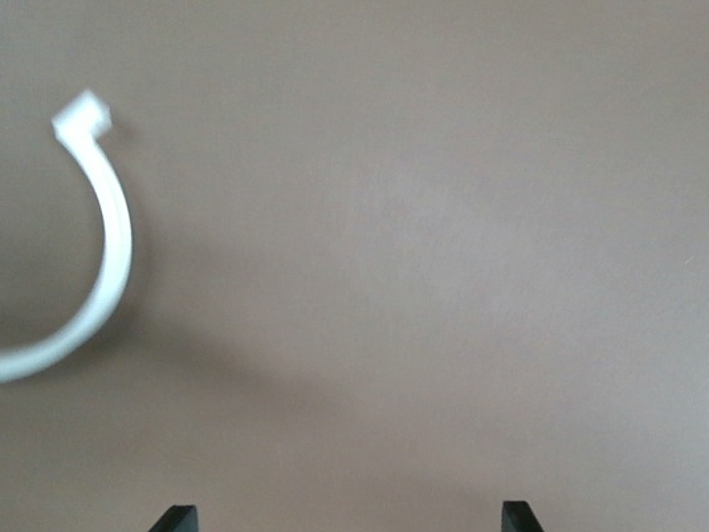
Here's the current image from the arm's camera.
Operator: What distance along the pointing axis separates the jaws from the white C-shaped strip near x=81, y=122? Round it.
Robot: The white C-shaped strip near x=81, y=122: 0.12 meters.
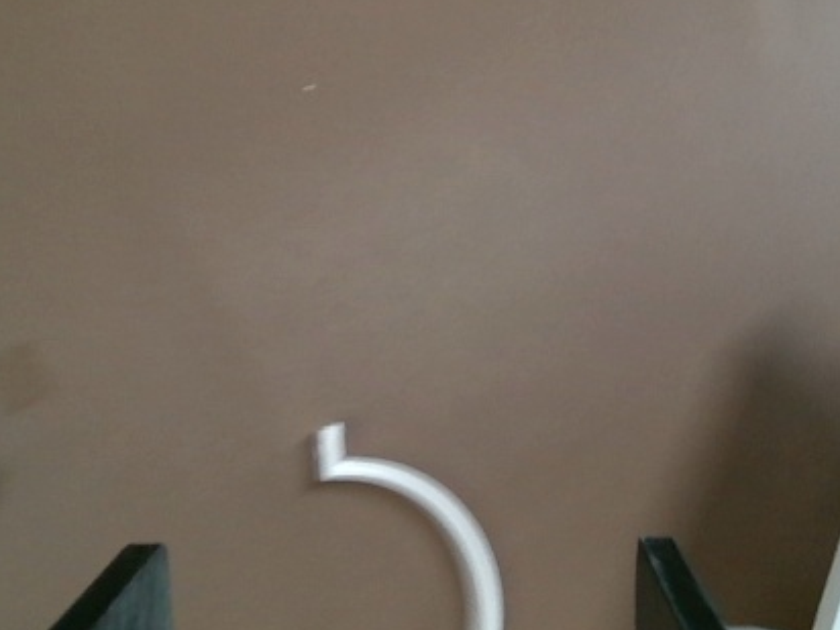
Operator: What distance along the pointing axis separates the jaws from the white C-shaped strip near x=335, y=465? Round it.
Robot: The white C-shaped strip near x=335, y=465: 0.23 meters.
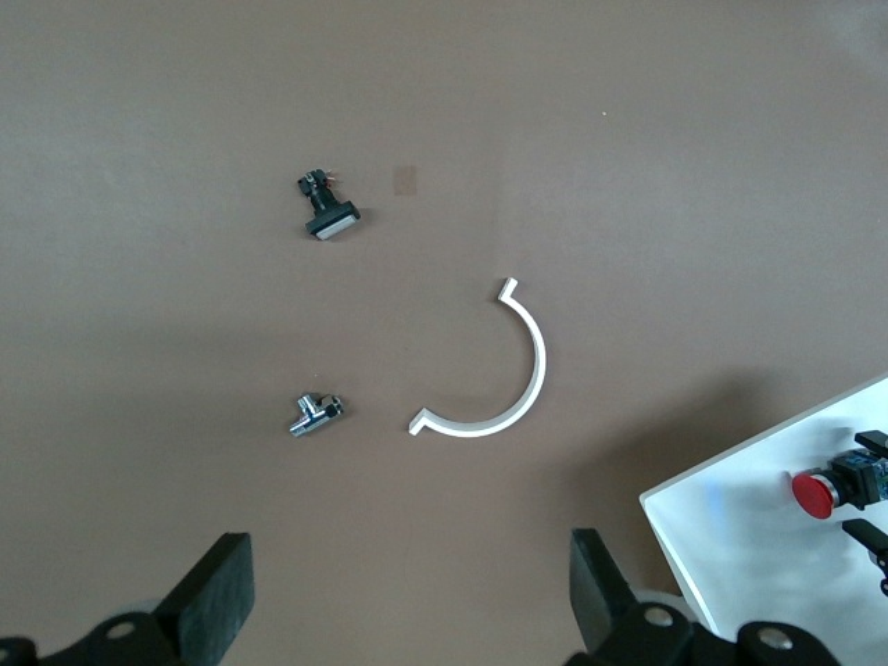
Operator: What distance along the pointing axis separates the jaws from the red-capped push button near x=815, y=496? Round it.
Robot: The red-capped push button near x=815, y=496: 0.27 meters.
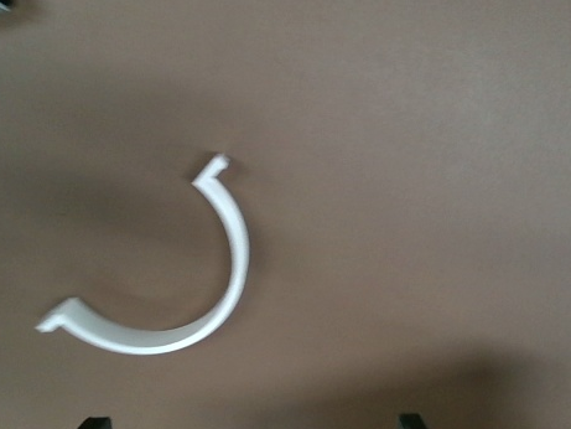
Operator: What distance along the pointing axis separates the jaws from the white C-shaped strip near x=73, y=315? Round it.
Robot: The white C-shaped strip near x=73, y=315: 0.21 meters.
